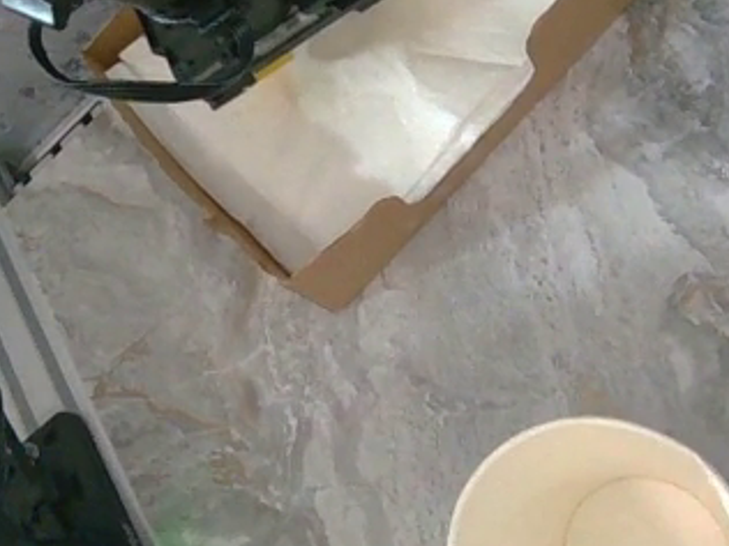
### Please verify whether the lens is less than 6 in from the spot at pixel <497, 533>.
No.

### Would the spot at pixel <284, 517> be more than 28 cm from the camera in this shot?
Yes.

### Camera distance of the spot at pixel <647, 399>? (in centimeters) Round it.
38

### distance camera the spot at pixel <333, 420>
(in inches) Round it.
17

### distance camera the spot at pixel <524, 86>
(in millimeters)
408

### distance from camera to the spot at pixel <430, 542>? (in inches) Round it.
16

